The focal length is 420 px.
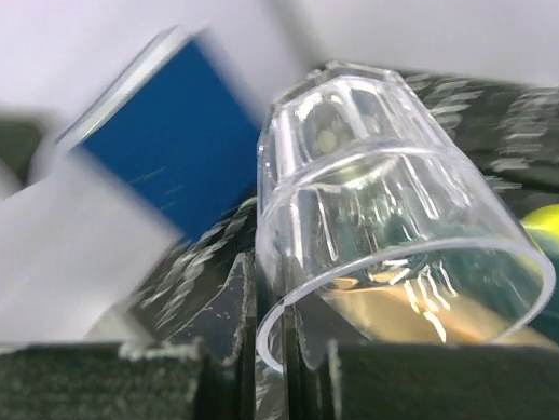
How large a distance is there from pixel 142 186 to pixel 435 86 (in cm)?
58.9

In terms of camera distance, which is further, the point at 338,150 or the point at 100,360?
the point at 338,150

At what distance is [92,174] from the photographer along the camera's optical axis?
76.7 cm

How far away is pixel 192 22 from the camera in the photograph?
2.673ft

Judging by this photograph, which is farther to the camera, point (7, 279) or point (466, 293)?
point (7, 279)

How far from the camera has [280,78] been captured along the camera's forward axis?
1.011 metres

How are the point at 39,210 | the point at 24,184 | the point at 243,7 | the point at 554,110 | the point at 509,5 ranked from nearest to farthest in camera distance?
the point at 24,184
the point at 509,5
the point at 554,110
the point at 39,210
the point at 243,7

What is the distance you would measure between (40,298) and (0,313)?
2.59 inches

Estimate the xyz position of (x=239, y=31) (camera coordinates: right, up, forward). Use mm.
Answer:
(-86, 377, 892)

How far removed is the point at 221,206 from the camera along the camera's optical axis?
87.4cm

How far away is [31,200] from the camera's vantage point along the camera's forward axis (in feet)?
2.324

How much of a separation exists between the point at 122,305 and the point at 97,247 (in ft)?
0.470

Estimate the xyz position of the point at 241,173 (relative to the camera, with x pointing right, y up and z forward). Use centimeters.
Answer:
(-7.9, 7.5, 87.1)

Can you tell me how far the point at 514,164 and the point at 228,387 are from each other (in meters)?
0.715

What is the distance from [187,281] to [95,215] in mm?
215

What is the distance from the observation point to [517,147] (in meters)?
0.672

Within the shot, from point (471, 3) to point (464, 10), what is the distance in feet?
0.055

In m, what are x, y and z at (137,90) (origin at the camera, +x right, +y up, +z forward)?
(-0.227, 0.192, 0.674)

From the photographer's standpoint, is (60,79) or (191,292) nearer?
(60,79)

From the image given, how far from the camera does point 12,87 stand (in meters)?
0.648

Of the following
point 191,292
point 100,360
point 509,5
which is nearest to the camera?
point 100,360

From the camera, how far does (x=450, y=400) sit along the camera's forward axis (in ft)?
0.102

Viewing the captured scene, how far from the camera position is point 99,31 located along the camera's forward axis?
0.708 m
